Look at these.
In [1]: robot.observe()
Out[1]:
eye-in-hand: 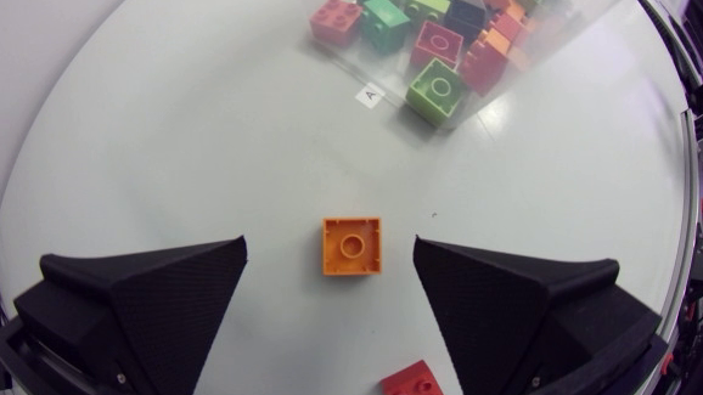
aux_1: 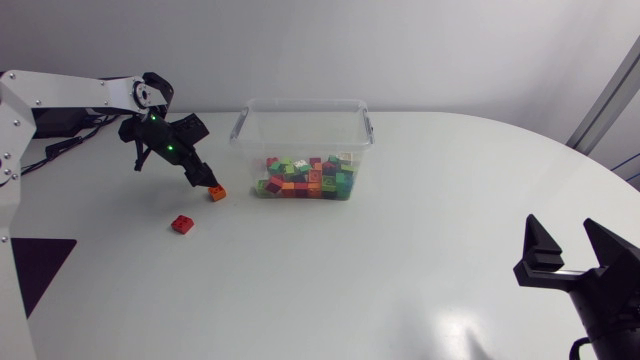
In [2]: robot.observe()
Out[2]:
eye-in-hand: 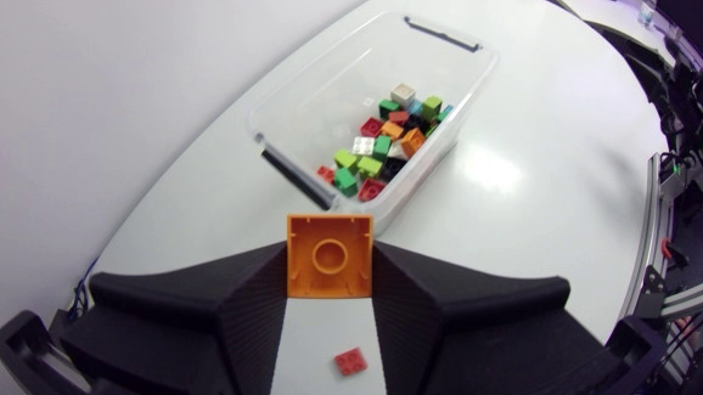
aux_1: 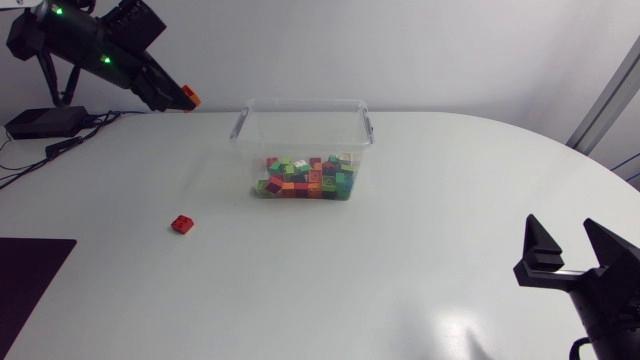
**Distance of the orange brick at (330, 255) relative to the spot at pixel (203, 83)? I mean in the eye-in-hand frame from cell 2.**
54.3 cm

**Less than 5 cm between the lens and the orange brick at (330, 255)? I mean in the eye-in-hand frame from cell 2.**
no

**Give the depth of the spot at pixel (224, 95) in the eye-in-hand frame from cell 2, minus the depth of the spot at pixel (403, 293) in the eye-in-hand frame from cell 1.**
37.6 cm

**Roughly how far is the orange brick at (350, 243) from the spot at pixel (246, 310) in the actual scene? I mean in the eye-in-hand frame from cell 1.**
8.4 cm

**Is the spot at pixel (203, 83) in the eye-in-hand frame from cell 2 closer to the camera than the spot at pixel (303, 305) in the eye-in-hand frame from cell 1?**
no

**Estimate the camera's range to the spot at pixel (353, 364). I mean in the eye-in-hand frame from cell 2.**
30.3 cm

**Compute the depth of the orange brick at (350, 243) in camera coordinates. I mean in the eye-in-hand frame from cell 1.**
15.0 cm

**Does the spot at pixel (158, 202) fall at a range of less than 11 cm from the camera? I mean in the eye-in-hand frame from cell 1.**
no

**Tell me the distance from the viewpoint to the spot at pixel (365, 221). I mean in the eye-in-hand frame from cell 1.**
15.1 cm

